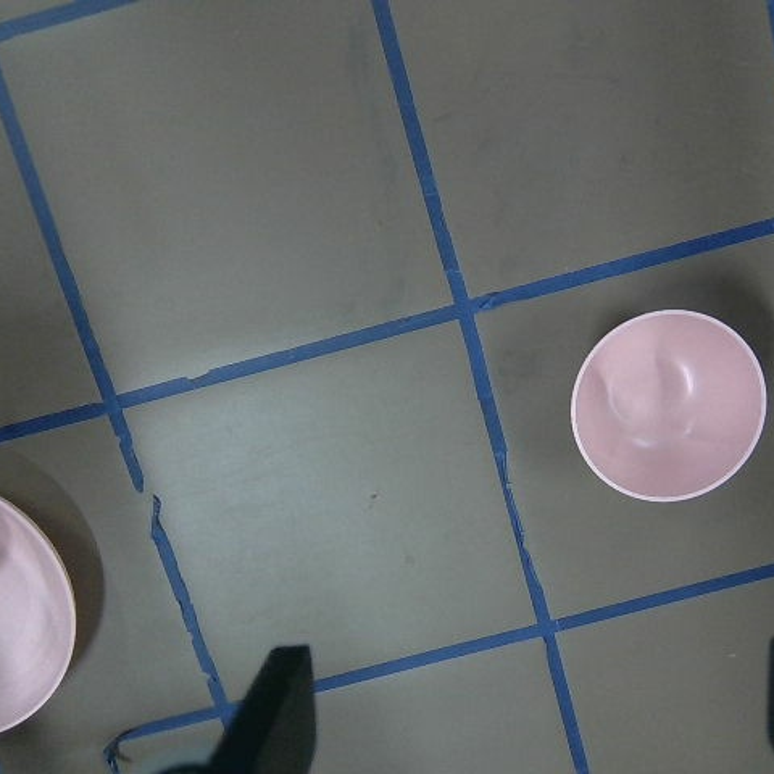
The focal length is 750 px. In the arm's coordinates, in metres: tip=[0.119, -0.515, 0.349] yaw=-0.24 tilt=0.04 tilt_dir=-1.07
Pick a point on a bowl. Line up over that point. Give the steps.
Bowl: pixel (668, 402)
Spot straight below the gripper: (488, 405)
Offset right in the image ~ 0.122 m
Offset up in the image ~ 0.000 m
Image right, in the arm's axes = (cos(yaw), sin(yaw)) = (cos(-0.24), sin(-0.24)) = (0.971, -0.238)
Image up, in the arm's axes = (-sin(yaw), cos(yaw)) = (0.238, 0.971)
Move = offset right * image right + offset up * image up = 0.122 * (0.971, -0.238) + 0.000 * (0.238, 0.971) = (0.118, -0.029) m
Target = tip + move = (0.119, -0.515) + (0.118, -0.029) = (0.237, -0.544) m
Distance to move = sqrt(0.118**2 + (-0.029)**2) = 0.122 m
Already lined up (within 0.02 m)? 0.122 >= 0.02, so no
